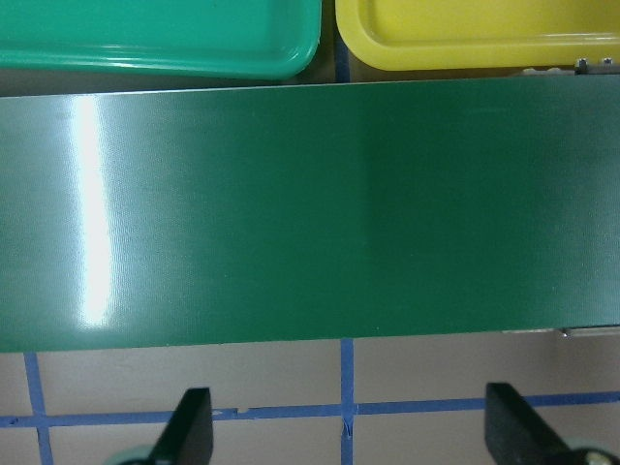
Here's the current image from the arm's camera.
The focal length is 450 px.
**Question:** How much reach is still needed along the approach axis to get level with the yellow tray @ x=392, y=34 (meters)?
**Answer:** Approx. 0.169 m.

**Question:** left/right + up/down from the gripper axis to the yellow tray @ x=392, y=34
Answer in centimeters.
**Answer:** 4.3 cm to the right and 17.6 cm up.

